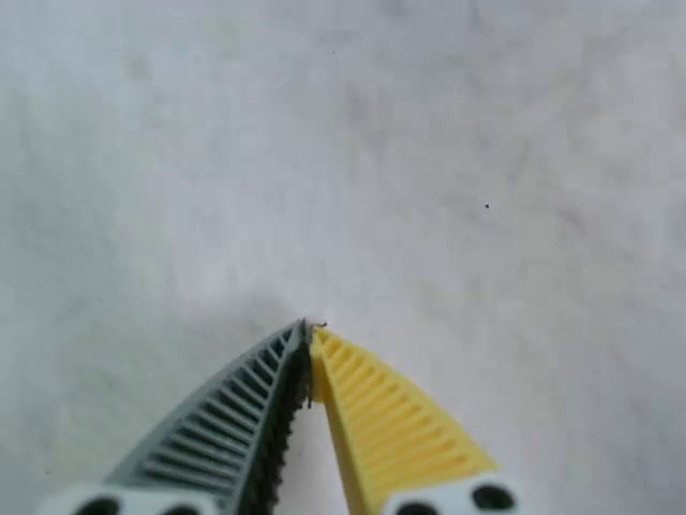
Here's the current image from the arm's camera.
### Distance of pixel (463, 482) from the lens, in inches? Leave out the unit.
3.1

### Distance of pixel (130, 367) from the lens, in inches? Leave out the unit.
5.4

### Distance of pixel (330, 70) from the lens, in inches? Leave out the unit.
5.4

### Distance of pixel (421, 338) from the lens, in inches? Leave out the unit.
5.2

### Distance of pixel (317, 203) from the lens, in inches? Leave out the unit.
5.3

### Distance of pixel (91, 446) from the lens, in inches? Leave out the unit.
5.3

